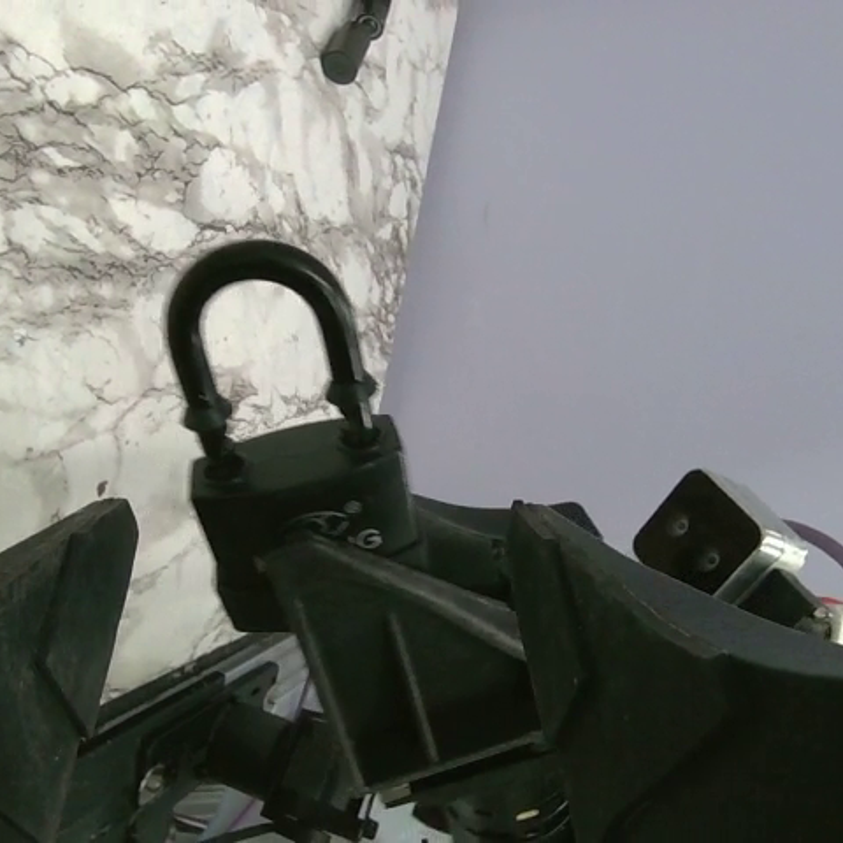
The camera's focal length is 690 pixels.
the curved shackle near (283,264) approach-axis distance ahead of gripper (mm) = 36
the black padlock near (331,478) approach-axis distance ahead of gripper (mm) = 12
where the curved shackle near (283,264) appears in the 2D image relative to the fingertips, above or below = above
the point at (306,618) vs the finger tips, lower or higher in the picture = lower
